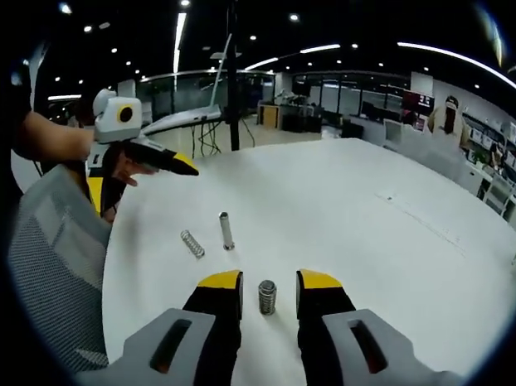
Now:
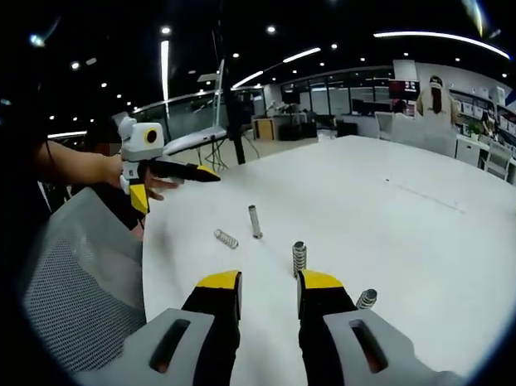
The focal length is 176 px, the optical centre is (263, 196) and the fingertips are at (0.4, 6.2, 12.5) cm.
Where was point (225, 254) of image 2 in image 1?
[190, 262]
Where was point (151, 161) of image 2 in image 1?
[125, 143]
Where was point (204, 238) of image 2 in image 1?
[171, 239]
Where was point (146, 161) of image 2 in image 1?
[118, 143]
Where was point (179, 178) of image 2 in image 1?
[153, 166]
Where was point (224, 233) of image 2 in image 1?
[192, 236]
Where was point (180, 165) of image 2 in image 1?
[156, 150]
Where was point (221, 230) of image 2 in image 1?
[190, 233]
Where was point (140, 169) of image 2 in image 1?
[110, 153]
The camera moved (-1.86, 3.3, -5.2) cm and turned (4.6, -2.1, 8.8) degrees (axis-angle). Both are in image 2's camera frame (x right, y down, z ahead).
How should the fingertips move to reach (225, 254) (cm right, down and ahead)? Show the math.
Same point in image 1: (190, 262)
Lens distortion: too large to triangulate
Estimated depth ≈ 26.1 cm
Right of the camera ≈ -6.0 cm
Down from the camera ≈ 9.2 cm
Offset = (right, down, depth) − fingertips = (-6.0, 9.2, 26.1) − (0.4, 6.2, 12.5) = (-6.4, 3.0, 13.6) cm
Between the fingers? no
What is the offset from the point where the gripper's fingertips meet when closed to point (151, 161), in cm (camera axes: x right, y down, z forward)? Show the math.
Same point in image 1: (125, 143)
Lens distortion: too large to triangulate
Estimated depth ≈ 24.1 cm
Right of the camera ≈ -18.3 cm
Down from the camera ≈ -5.6 cm
Offset = (right, down, depth) − fingertips = (-18.3, -5.6, 24.1) − (0.4, 6.2, 12.5) = (-18.7, -11.8, 11.6) cm
Between the fingers? no
